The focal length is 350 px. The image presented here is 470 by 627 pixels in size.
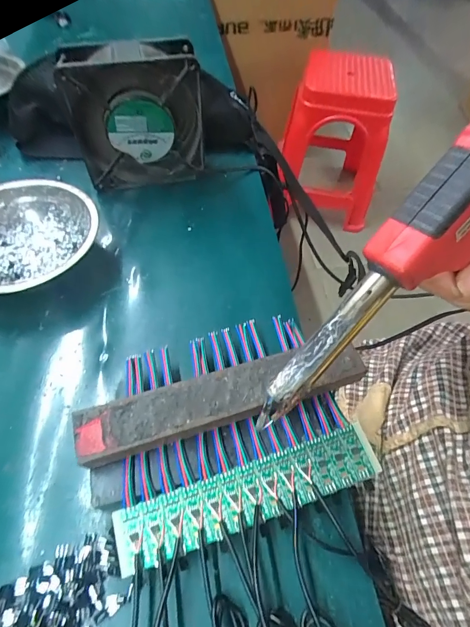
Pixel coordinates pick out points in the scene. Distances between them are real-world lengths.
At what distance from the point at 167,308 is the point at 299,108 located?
1.02 m

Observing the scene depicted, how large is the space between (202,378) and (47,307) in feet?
0.52

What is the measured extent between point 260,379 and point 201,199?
0.22 m

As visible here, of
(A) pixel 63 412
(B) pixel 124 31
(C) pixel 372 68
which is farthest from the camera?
(C) pixel 372 68

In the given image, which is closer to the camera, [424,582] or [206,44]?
[424,582]

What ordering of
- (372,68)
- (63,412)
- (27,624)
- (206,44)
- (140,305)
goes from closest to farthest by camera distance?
(27,624), (63,412), (140,305), (206,44), (372,68)

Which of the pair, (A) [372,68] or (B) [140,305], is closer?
(B) [140,305]

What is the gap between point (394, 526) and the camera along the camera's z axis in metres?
0.29

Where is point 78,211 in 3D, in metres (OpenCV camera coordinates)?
(-0.143, -0.093, 0.322)

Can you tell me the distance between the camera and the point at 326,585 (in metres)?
0.21

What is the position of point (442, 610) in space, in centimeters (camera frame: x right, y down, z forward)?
(14.1, 20.1, 24.0)

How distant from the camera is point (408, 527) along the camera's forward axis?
275 millimetres

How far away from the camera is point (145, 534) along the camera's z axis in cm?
20.3

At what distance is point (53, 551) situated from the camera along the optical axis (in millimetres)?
207

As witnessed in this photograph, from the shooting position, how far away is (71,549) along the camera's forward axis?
0.21m

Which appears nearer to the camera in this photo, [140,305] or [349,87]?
[140,305]

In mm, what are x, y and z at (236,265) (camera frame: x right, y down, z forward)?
(2, -45, 332)

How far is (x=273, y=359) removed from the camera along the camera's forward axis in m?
0.24

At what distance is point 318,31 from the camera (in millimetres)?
1220

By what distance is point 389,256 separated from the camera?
169 millimetres

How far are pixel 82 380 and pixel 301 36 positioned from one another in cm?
140.4

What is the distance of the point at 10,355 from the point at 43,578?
153mm
